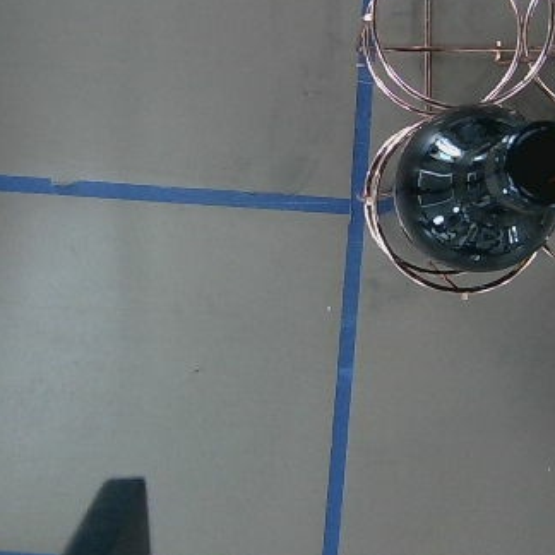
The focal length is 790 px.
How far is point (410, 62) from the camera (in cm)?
48.8
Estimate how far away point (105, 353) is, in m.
0.497
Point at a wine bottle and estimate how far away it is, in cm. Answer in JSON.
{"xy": [487, 179], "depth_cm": 26.4}
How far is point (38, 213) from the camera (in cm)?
49.2
